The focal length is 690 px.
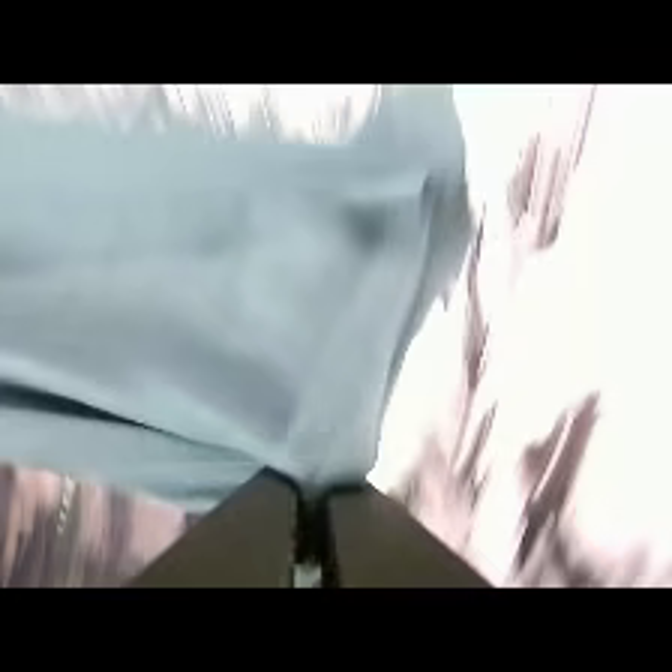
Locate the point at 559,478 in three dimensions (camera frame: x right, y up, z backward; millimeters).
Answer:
(153, -61, -397)

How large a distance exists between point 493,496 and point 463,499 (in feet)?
0.058

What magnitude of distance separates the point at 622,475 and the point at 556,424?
0.146 ft

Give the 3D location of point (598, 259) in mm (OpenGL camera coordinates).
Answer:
(163, 61, -367)

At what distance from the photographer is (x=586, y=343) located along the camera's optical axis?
0.377m

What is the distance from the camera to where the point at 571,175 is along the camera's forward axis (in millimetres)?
369

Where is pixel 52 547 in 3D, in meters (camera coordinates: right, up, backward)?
(-0.183, -0.133, -0.524)

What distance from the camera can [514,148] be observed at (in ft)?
1.233

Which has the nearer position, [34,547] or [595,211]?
[595,211]

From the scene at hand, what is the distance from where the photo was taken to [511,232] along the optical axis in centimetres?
38.3

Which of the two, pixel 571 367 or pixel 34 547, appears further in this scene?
pixel 34 547

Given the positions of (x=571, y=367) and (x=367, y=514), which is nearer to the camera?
(x=367, y=514)

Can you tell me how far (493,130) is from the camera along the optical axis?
1.234 ft

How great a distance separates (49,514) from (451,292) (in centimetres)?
33.8

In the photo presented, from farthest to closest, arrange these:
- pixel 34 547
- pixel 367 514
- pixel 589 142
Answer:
pixel 34 547
pixel 589 142
pixel 367 514

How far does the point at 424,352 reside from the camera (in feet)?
1.348

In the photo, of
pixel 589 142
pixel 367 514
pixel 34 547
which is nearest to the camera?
pixel 367 514

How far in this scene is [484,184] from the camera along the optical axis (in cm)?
38.3

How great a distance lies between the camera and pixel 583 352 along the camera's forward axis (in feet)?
1.240

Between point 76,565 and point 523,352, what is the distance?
0.358m

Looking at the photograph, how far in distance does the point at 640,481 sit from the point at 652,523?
0.081 ft

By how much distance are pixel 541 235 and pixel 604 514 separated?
0.162m

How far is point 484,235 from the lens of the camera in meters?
0.388
